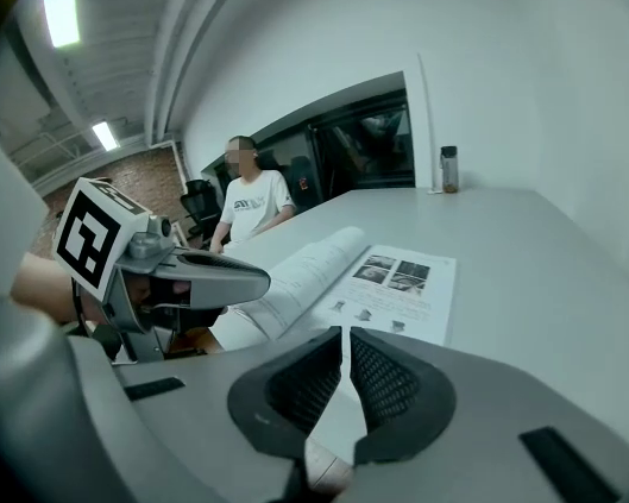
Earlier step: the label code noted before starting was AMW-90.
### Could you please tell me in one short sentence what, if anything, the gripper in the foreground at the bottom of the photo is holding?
The gripper in the foreground does not appear to be holding anything.

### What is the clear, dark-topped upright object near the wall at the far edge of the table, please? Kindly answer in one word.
Bottle

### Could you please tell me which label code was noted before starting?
The label code noted was AMW-90.

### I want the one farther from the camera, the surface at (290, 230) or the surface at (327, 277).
surface at (290, 230)

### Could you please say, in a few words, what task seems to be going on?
Turning pages of a book

